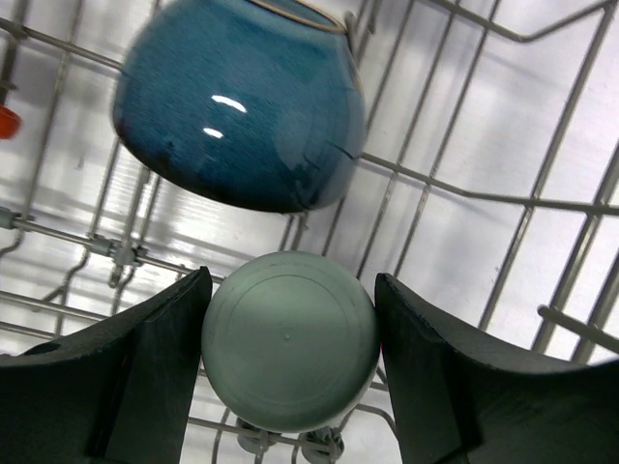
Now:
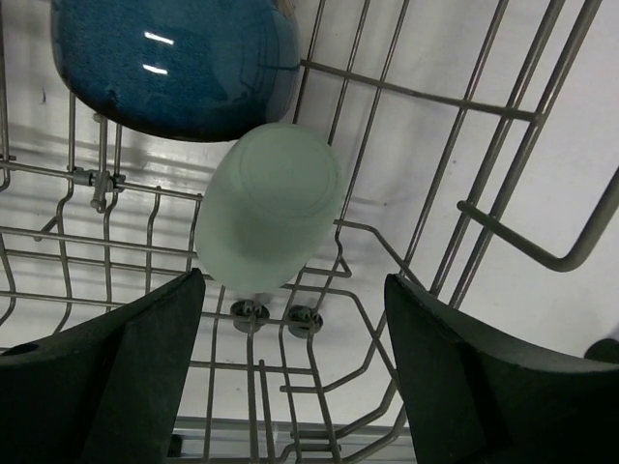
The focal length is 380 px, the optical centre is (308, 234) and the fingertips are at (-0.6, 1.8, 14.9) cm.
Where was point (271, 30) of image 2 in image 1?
[344, 110]
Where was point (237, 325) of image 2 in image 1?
[242, 442]
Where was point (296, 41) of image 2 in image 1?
[362, 126]
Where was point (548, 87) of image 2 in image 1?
out of view
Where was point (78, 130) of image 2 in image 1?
[108, 198]
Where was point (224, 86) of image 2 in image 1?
[286, 158]
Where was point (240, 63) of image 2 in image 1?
[307, 137]
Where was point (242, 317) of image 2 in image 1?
[250, 431]
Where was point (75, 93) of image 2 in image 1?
[126, 144]
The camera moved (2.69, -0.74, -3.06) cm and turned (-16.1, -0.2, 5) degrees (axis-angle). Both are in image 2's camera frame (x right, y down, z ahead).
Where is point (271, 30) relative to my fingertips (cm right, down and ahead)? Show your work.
Match in image 1: (344, 110)
Lens distortion: small
With the camera's turn undone = (344, 110) rotated by (16.1, 0.2, -5) degrees = (333, -27)
Shift in x = 333 - 271 = 62 px
Pixels from centre = 333 - 308 = 25 px
Depth = (focal length · move right - pixels from centre · move ahead) / shift = (380 · 2.69 - 25 · (-3.06)) / 62 = (1022.2 - (-76.5)) / 62 = 1098.7 / 62 = 17.7 cm
Right of the camera = (x - centre x) · depth / focal length = (271 - 308) · 17.7 / 380 = -1.7 cm
Down from the camera = (y - centre y) · depth / focal length = (30 - 234) · 17.7 / 380 = -9.5 cm
Offset = (right, down, depth) - fingertips = (-1.7, -9.5, 17.7) - (-0.6, 1.8, 14.9) = (-1.1, -11.3, 2.8) cm
Between the fingers? no
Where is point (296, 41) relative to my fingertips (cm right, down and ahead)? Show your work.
Match in image 1: (362, 126)
Lens distortion: small
With the camera's turn undone = (362, 126) rotated by (16.1, 0.2, -5) degrees = (355, -8)
Shift in x = 355 - 296 = 59 px
Pixels from centre = 355 - 308 = 47 px
Depth = (focal length · move right - pixels from centre · move ahead) / shift = (380 · 2.69 - 47 · (-3.06)) / 59 = (1022.2 - (-143.82)) / 59 = 1166.02 / 59 = 19.8 cm
Right of the camera = (x - centre x) · depth / focal length = (296 - 308) · 19.8 / 380 = -0.6 cm
Down from the camera = (y - centre y) · depth / focal length = (41 - 234) · 19.8 / 380 = -10.1 cm
Offset = (right, down, depth) - fingertips = (-0.6, -10.1, 19.8) - (-0.6, 1.8, 14.9) = (0.0, -11.9, 4.9) cm
Between the fingers? no
